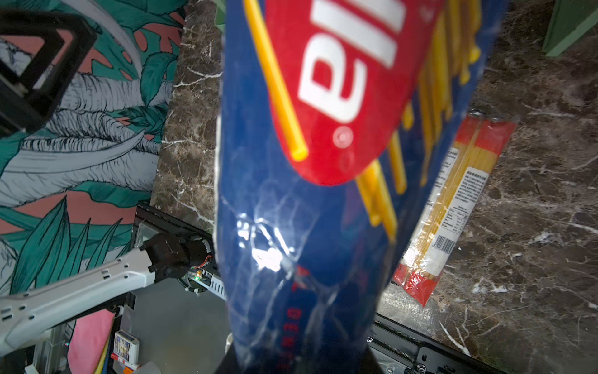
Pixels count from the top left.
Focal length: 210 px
how much farther point (112, 248) is than point (462, 173): 13.3 inches.
measured distance point (520, 158) to point (516, 359): 11.0 inches.
camera-to-point (520, 158) distance: 12.4 inches.
point (136, 278) depth: 15.2 inches.
point (444, 277) camera range: 13.8 inches.
